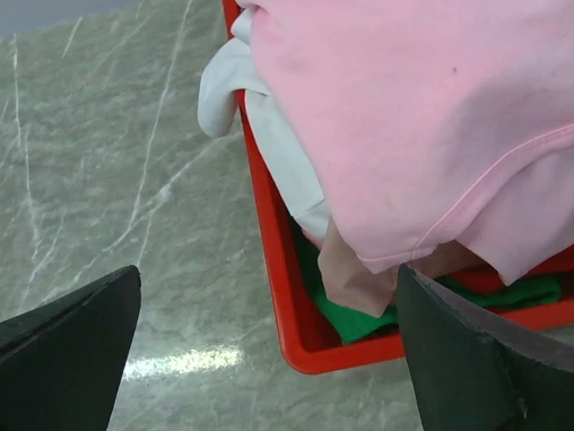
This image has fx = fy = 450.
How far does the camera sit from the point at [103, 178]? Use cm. Depth: 45.9cm.
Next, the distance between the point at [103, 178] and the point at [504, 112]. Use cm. They're about 38.2cm apart.
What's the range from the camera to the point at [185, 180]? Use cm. Somewhere near 44.2cm.
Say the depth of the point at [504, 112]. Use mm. Roughly 221mm from the viewpoint.
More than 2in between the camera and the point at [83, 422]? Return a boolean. true
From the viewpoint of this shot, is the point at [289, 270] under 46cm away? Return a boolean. true
